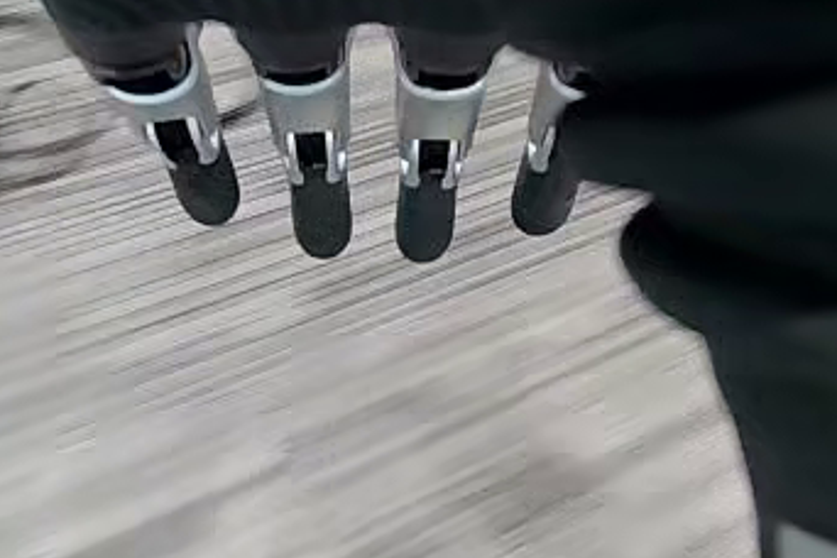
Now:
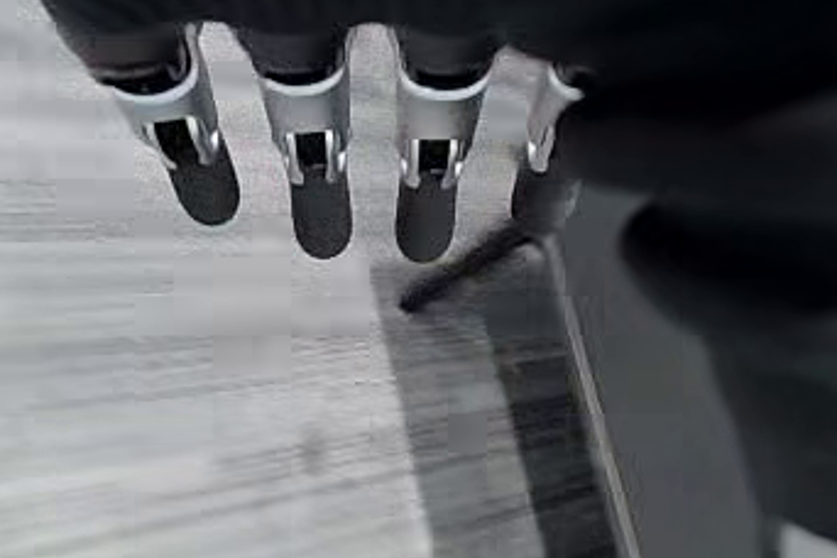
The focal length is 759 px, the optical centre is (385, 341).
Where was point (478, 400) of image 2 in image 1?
hidden
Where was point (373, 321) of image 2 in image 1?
hidden
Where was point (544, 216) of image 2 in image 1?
on the gripper
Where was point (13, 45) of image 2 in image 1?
hidden
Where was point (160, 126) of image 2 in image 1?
on the gripper
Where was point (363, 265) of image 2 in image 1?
hidden
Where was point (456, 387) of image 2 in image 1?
hidden
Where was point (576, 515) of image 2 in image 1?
out of view
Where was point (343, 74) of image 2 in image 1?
on the gripper
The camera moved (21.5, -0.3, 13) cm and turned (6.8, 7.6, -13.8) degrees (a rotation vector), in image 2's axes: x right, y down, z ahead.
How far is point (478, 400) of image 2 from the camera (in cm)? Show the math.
Match in image 1: hidden, so can't triangulate
Depth ≈ 80.4 cm
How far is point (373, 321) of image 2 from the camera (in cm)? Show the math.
Match in image 1: hidden, so can't triangulate
Depth ≈ 75.3 cm
